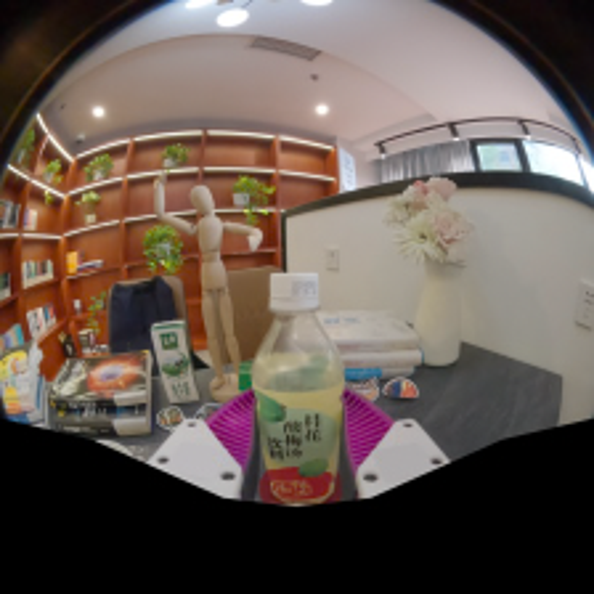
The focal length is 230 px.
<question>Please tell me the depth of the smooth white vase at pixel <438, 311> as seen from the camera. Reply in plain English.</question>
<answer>From the lens, the smooth white vase at pixel <438, 311> is about 376 mm away.</answer>
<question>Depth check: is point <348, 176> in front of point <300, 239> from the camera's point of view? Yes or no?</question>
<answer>Yes.</answer>
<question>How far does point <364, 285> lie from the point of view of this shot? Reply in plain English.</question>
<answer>As far as I can tell, point <364, 285> is 803 mm from the camera.</answer>
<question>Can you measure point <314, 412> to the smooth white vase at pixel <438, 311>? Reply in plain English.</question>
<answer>A straight line from point <314, 412> to the smooth white vase at pixel <438, 311> would be 378 mm long.</answer>
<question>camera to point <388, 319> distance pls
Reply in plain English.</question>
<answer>In camera coordinates, point <388, 319> has a depth of 450 mm.</answer>
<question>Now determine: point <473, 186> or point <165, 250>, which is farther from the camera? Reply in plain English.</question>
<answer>Between point <473, 186> and point <165, 250>, the object deeper in the scene is point <165, 250>.</answer>
